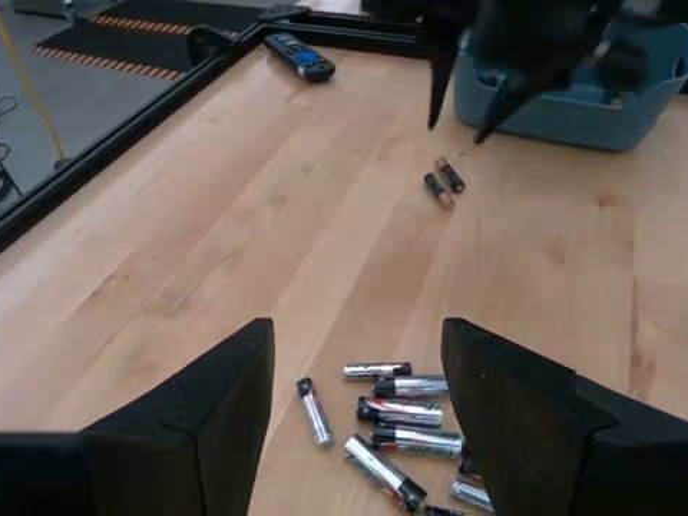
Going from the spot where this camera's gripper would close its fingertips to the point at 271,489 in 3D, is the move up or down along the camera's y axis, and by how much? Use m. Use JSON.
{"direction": "down", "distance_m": 0.108}

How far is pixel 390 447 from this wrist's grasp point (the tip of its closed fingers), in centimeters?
17.8

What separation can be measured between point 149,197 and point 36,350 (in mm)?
177

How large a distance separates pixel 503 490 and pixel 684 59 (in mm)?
533

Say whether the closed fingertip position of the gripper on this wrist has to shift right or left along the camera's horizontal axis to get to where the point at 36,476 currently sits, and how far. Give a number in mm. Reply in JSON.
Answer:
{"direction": "left", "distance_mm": 27}

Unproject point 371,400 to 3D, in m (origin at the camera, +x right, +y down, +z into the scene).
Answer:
(0.016, 0.085, 0.278)

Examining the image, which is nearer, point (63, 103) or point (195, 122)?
point (195, 122)

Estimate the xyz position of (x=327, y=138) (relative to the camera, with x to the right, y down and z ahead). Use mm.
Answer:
(-19, -128, 499)

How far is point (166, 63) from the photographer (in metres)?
2.773

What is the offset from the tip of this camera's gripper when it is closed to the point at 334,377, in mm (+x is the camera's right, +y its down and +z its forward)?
(-10, 57, 191)

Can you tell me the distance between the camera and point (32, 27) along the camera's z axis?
10.939 ft

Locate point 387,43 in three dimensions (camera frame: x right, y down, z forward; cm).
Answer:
(5.8, -29.1, 63.5)

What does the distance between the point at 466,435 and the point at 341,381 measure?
8.30 inches

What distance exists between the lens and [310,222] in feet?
1.330

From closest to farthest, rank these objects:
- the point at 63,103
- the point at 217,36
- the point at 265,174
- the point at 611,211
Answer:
the point at 611,211 → the point at 265,174 → the point at 217,36 → the point at 63,103

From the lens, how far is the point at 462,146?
1.565 ft

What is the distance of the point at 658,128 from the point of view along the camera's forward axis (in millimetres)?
491

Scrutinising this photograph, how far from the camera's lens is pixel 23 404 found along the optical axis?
291mm

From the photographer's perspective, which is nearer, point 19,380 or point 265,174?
point 19,380

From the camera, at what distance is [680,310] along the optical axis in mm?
331

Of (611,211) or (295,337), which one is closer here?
(295,337)

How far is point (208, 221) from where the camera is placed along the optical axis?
1.351 feet

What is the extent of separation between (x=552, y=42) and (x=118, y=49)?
339.8 cm

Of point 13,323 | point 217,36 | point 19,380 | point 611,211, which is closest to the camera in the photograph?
point 19,380

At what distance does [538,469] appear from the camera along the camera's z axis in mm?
70

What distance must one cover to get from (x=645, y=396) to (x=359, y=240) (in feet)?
0.723

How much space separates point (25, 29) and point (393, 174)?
13.454 ft
